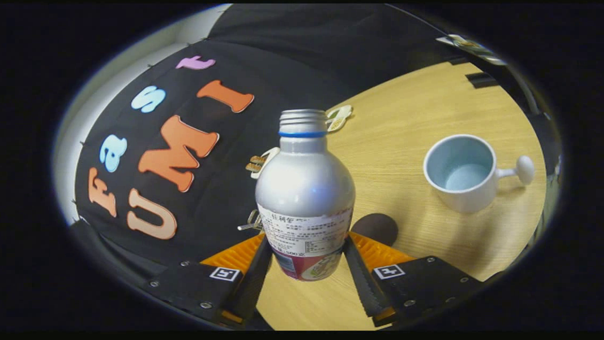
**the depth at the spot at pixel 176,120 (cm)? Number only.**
53.9

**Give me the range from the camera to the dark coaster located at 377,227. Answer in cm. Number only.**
22.7

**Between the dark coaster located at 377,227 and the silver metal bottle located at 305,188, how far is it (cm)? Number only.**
19.9

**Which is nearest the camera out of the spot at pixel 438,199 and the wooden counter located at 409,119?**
spot at pixel 438,199

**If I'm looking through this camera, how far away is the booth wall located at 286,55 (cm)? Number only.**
66.5

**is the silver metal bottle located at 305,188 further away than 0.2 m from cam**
No

